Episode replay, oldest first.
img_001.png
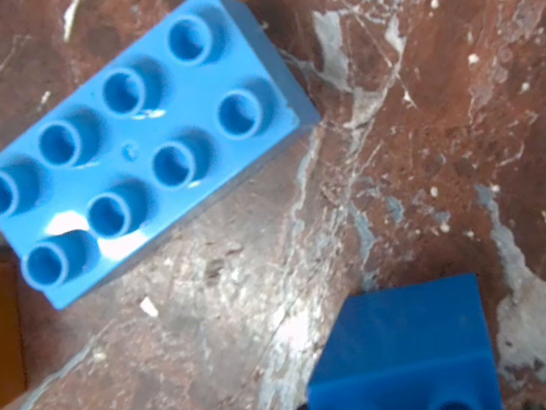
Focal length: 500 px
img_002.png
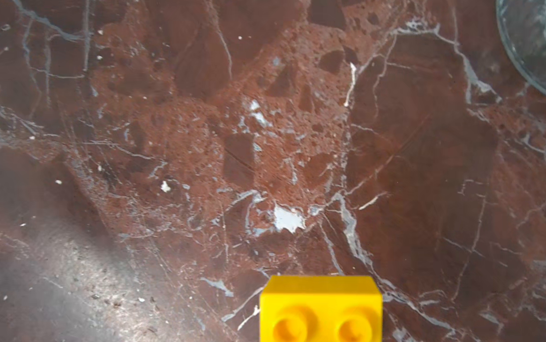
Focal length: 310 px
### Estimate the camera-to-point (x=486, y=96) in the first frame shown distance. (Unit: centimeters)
10.6 cm, roughly.

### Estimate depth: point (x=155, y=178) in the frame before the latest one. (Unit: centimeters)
Point (x=155, y=178) in the frame before the latest one sits about 10.8 cm away.

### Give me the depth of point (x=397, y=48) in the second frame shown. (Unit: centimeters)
Close to 20.9 cm.

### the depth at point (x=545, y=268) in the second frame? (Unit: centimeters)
Approximately 17.4 cm.

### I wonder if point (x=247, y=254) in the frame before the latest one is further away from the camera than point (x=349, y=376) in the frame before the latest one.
yep

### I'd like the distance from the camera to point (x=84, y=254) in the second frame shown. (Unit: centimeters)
I'd estimate 20.7 cm.

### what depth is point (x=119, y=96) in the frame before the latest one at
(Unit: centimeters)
It's about 11.1 cm away.

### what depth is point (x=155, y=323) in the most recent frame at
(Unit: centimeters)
Somewhere near 19.5 cm.

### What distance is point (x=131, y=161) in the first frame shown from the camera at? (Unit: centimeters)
It's 11.4 cm away.

